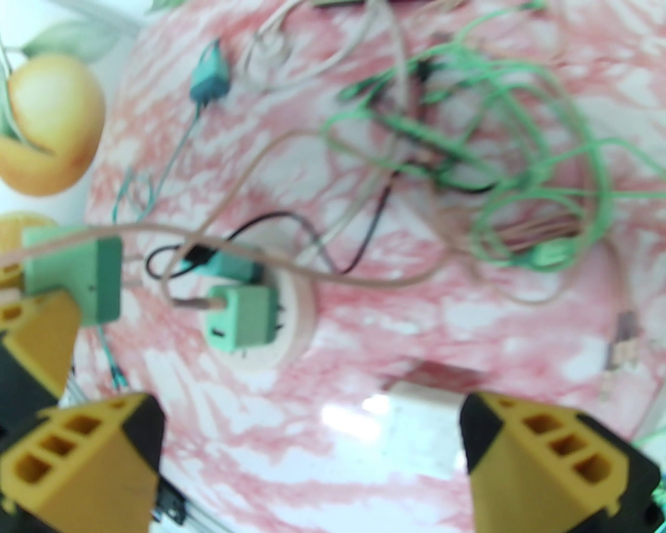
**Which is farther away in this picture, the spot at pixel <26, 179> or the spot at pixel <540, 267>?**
The spot at pixel <26, 179>

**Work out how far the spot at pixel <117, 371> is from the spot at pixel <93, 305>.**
Approx. 14.5 inches

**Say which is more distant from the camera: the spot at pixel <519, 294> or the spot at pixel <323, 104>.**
The spot at pixel <323, 104>

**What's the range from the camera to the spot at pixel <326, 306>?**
Approx. 9.9 inches

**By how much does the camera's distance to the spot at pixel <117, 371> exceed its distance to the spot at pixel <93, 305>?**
Approx. 11.2 inches

